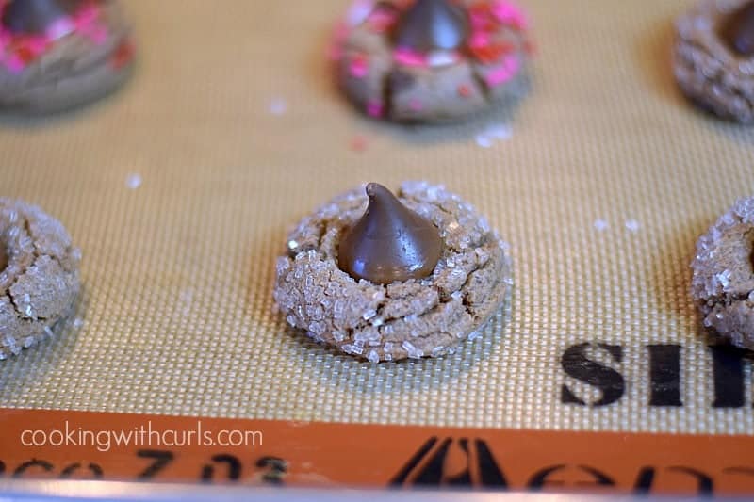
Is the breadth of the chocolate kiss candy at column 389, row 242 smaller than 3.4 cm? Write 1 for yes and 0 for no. 1
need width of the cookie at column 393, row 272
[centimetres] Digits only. 5.0
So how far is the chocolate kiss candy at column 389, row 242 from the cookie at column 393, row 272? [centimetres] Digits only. 0.7
